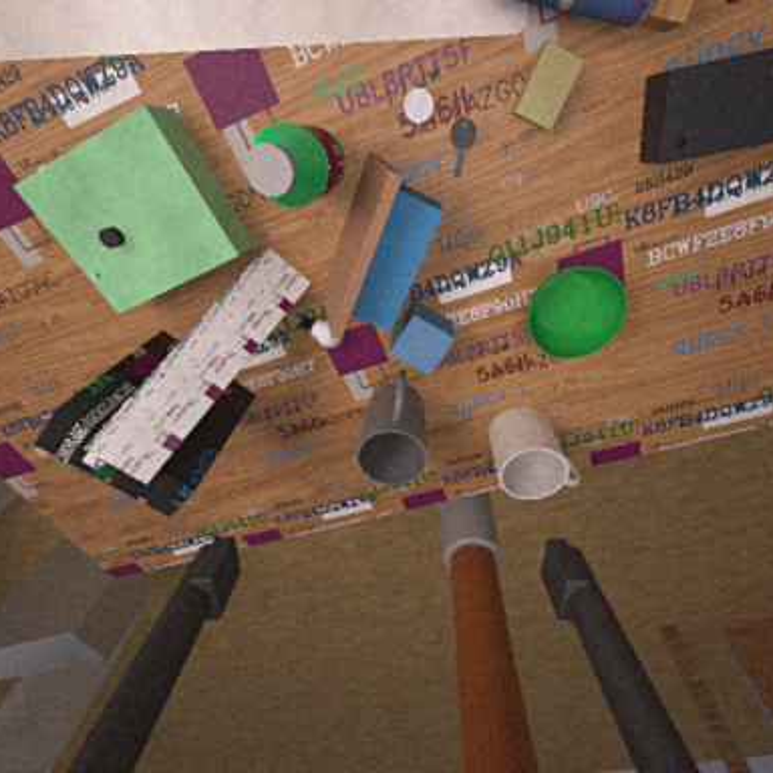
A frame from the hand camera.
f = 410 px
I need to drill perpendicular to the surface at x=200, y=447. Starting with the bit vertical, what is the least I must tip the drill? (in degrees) approx. 90 degrees
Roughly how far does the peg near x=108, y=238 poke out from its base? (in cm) approx. 1.0 centimetres
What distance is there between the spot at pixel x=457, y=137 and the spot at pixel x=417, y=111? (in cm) approx. 4.1 centimetres
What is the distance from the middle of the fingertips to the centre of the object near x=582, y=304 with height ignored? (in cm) approx. 16.9 centimetres
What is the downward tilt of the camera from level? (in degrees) approx. 59 degrees
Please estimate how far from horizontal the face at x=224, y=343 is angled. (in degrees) approx. 46 degrees
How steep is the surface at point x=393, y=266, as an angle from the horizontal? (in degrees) approx. 0 degrees
